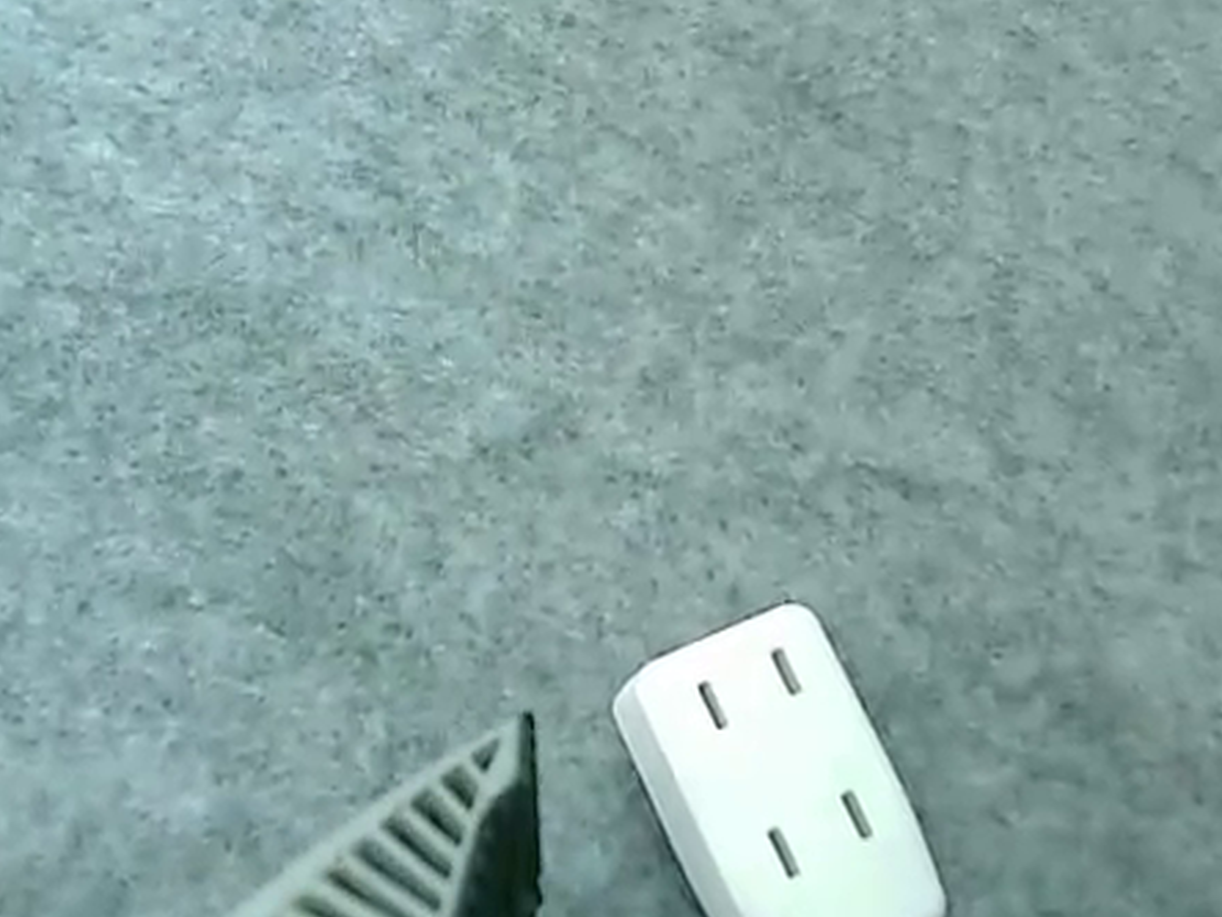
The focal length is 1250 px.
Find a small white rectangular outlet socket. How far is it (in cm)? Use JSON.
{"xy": [777, 802], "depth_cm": 14.0}
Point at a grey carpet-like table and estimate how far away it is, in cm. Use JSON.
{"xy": [345, 282], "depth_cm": 16.3}
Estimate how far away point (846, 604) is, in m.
0.17
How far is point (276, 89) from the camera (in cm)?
16.7
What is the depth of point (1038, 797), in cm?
16.4
